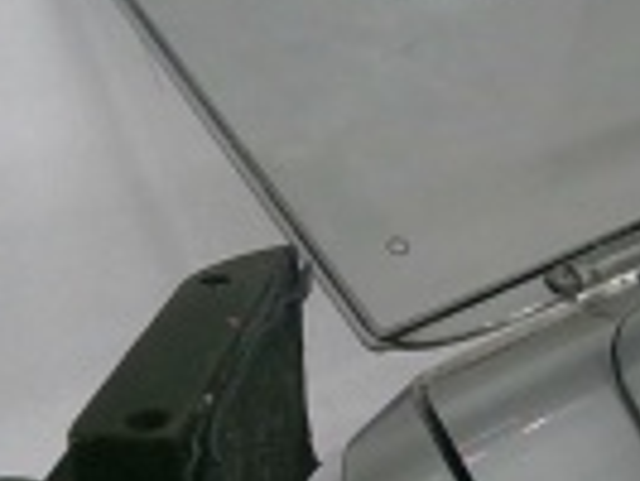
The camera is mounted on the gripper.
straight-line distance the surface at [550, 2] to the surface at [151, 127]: 9.7 centimeters.
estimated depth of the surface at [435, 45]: 21.8 centimeters.
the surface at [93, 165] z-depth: 18.7 centimeters.
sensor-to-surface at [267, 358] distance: 8.8 centimeters.
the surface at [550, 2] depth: 23.3 centimeters.
